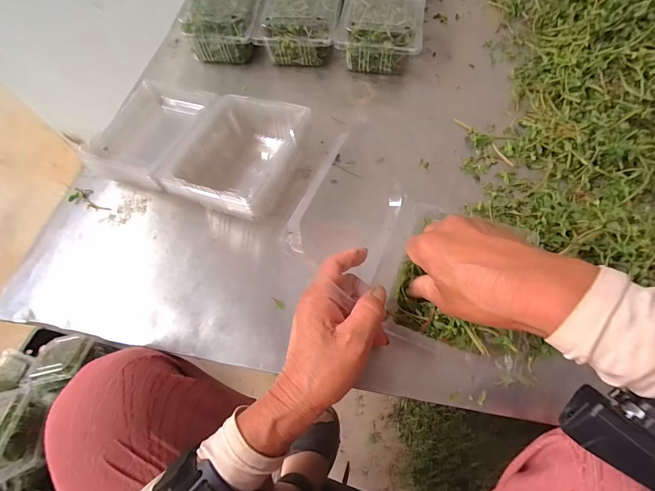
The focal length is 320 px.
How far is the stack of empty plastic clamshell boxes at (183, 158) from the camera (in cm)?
36.2
